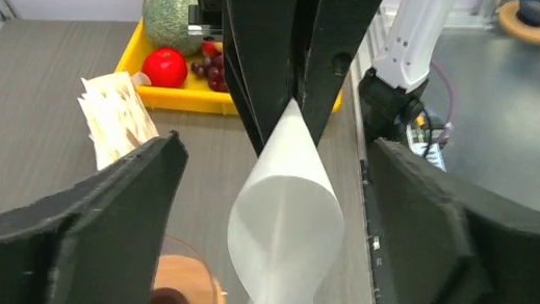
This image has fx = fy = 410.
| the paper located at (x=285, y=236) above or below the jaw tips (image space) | below |
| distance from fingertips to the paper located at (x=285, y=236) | 1.8 inches |
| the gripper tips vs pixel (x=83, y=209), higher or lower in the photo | higher |
